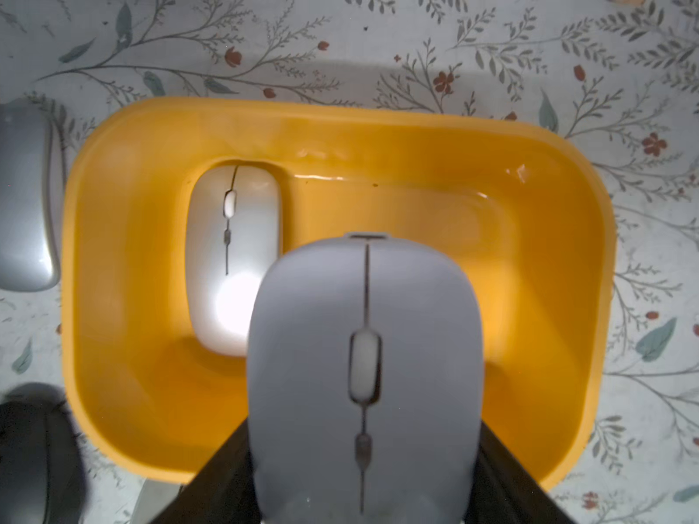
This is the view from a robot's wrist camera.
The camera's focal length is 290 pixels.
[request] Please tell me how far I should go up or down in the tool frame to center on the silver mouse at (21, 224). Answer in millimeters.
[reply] Up by 24 mm
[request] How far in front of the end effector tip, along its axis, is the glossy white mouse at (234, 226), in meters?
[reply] About 0.10 m
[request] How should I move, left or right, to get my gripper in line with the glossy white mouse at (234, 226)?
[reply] Left
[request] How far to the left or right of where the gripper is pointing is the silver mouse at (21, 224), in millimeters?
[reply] Left by 210 mm
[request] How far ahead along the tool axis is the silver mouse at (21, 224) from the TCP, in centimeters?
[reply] About 10 cm
